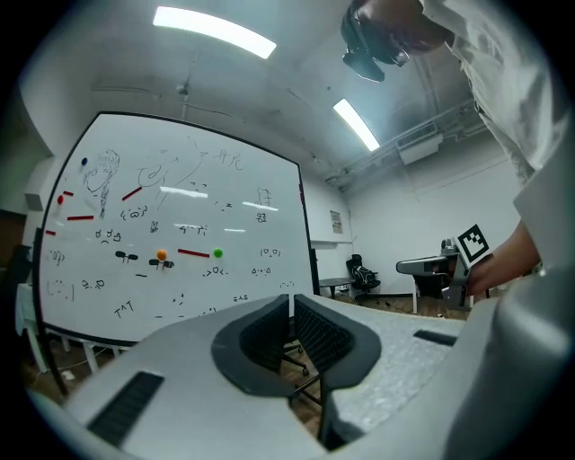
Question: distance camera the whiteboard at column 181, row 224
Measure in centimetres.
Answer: 39 cm

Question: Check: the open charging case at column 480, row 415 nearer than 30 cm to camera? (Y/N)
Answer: I'd need a view that shows the open charging case, and this one doesn't.

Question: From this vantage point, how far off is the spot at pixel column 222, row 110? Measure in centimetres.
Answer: 147 cm

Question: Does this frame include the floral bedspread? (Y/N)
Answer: N

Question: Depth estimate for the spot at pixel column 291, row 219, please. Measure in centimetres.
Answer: 71 cm

